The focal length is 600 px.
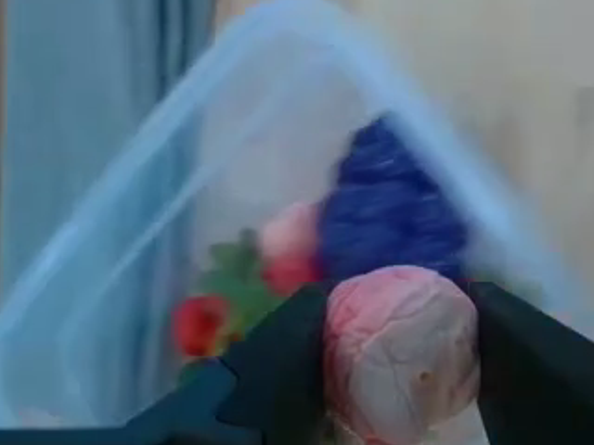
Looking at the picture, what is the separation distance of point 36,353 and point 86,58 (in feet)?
0.453

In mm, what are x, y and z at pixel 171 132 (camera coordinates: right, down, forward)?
(-32, -24, 160)

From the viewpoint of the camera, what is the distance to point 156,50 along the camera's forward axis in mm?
262

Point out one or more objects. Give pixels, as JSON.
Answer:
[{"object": "clear tupperware", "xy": [140, 284]}]

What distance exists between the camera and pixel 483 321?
3.63 inches

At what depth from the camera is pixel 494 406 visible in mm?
90

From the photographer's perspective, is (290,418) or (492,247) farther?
(492,247)

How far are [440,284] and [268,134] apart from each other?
0.162 metres

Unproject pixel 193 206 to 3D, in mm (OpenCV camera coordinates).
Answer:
(-44, -7, 267)

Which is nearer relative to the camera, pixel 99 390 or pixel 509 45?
pixel 509 45

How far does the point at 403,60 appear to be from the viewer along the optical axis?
0.213m

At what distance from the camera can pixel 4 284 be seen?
1.039ft

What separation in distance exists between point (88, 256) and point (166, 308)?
76 millimetres

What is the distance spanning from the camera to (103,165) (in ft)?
0.913

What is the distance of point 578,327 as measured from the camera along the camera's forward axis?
0.185 m

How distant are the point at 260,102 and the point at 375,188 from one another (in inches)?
3.65

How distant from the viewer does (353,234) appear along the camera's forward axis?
0.171m

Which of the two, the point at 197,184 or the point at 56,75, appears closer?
the point at 197,184
